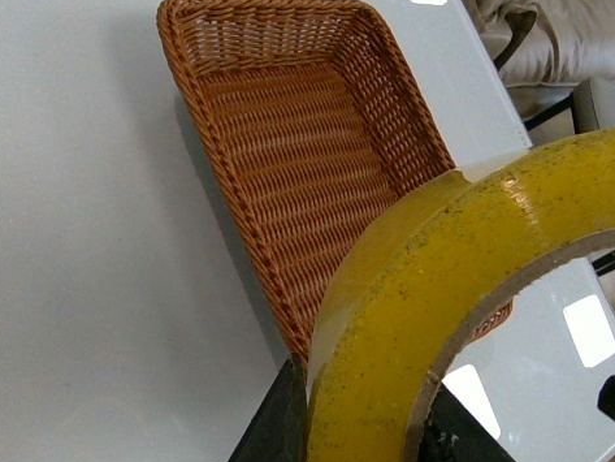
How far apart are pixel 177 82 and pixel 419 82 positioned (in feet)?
1.150

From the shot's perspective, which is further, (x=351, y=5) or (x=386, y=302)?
(x=351, y=5)

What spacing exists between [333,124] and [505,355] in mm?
298

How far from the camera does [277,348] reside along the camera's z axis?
41.0 cm

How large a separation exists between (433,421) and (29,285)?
0.335m

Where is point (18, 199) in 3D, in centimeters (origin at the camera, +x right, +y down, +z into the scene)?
(-20.3, -2.2, 36.2)

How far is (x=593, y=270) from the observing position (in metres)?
0.693

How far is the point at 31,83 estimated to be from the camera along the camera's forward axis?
15.81 inches

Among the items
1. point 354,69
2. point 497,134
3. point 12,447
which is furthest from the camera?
point 497,134

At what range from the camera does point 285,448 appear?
7.1 cm

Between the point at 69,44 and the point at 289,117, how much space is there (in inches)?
7.73

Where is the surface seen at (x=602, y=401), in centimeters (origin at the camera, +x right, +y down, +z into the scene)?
(10.6, 6.1, 18.2)

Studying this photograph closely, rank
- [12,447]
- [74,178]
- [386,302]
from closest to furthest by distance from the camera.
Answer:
1. [386,302]
2. [12,447]
3. [74,178]

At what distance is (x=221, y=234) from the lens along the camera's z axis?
42.7 cm

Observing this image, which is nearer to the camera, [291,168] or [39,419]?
[39,419]

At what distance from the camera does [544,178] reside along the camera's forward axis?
0.248ft

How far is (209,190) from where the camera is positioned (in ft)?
1.436

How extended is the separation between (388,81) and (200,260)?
0.884ft

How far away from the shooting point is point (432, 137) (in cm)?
50.5

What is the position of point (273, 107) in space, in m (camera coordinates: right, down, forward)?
(-0.032, -0.116, 0.497)

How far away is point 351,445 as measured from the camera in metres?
0.075

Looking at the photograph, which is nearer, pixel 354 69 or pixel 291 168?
pixel 291 168

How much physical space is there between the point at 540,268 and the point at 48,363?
33.4 centimetres
